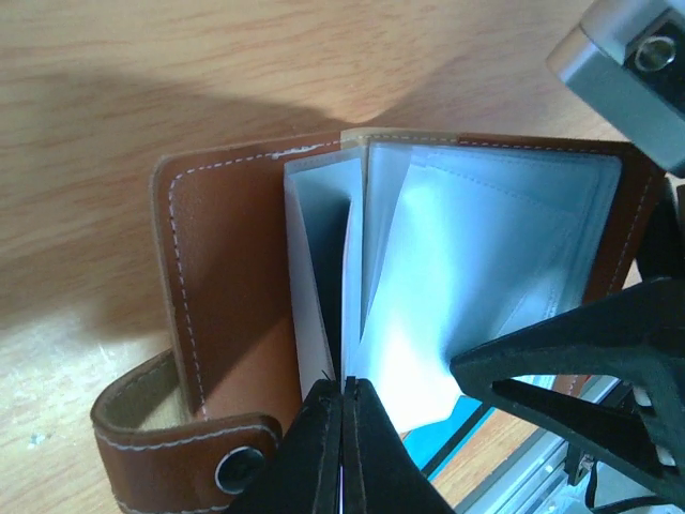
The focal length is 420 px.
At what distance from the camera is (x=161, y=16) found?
0.09m

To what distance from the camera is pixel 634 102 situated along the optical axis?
3.29 inches

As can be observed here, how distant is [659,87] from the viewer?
0.08 m

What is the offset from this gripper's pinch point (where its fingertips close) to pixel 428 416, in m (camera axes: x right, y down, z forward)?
(0.033, 0.027, 0.061)

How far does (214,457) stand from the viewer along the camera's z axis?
0.244ft

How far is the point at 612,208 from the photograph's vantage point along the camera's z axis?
0.13 m

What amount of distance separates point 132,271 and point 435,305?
3.62 inches

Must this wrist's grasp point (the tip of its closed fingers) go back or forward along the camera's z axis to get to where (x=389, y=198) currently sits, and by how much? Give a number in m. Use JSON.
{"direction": "forward", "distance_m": 0.028}

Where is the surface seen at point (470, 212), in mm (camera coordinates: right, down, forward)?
(40, -13, 127)

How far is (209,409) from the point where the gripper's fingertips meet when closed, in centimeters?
4.1

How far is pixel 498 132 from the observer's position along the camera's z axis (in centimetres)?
16.6

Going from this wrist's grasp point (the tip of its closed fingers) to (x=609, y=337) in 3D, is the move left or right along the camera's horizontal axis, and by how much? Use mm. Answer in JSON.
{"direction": "right", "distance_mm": 62}

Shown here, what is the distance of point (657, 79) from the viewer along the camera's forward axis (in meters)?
0.08

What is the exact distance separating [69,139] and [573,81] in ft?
0.35

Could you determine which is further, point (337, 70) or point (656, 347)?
point (337, 70)

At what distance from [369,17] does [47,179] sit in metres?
0.09

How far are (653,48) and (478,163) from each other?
50mm

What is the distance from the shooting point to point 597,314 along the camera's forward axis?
0.346 feet

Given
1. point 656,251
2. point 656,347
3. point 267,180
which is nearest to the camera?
point 656,347

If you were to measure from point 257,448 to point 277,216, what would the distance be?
0.191ft

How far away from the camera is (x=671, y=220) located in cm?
12.6

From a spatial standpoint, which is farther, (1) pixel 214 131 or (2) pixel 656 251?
(2) pixel 656 251

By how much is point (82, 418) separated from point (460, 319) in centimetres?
11.5

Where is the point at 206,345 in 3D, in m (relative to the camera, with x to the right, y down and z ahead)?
(-0.035, 0.024, 0.109)

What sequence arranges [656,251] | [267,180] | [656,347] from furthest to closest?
[656,251] → [267,180] → [656,347]

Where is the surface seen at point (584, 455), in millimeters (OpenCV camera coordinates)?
(213, 175, 360)

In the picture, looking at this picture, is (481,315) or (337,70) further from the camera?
(481,315)
